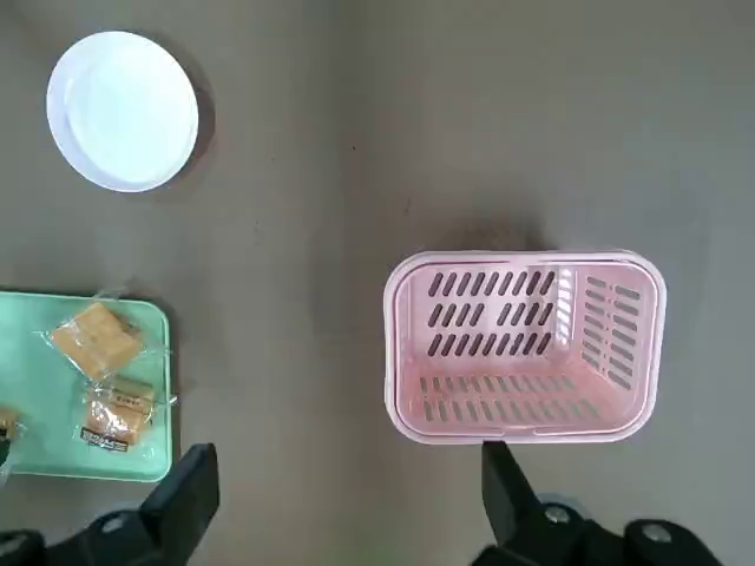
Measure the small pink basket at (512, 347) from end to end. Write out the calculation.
Physical size ≈ 27.4 cm
Endpoints: (386, 348), (660, 345)
Size in pixels = √((660 - 386)² + (348 - 345)²) = 274 px
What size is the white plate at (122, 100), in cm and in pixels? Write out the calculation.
Physical size ≈ 18.4 cm
Endpoints: (122, 32), (122, 191)
Size in pixels = 191 - 32 = 159 px
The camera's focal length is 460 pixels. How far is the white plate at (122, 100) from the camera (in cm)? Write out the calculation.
Depth = focal length · physical size / size in pixels = 460 · 18.4 / 159 = 53.2 cm
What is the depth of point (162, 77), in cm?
54.8
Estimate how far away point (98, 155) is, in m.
0.571
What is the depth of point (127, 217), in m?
0.589
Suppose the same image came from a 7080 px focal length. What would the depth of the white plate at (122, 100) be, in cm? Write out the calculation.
Depth = focal length · physical size / size in pixels = 7080 · 18.4 / 159 = 819.3 cm
